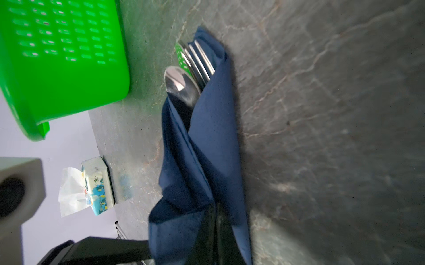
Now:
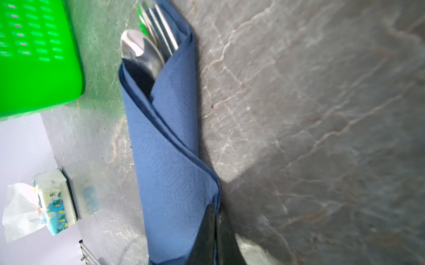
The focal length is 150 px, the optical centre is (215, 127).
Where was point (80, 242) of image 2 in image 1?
[116, 223]
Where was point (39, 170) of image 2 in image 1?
[85, 157]
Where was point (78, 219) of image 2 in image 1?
[115, 203]
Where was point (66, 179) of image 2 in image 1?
[106, 167]
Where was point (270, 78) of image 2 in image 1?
[391, 99]
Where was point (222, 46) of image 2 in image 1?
[314, 54]
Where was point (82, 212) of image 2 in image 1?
[119, 197]
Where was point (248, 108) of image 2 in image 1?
[346, 131]
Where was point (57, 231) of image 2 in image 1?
[99, 212]
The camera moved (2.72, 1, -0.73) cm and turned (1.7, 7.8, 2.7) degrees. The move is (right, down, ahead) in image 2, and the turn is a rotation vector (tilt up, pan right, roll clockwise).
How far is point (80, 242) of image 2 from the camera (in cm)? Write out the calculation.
Match in image 1: (116, 223)
Lens distortion: small, but non-square pixels can throw off triangulation
Estimated depth: about 51.6 cm
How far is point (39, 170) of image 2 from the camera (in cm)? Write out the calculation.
Match in image 1: (85, 157)
Lens distortion: small
With the camera's turn undone = (85, 157) rotated by (-1.7, -7.8, -2.7) degrees = (45, 174)
Parallax in x = 45 - 39 = 6 px, too small to triangulate
Estimated depth: about 46.8 cm
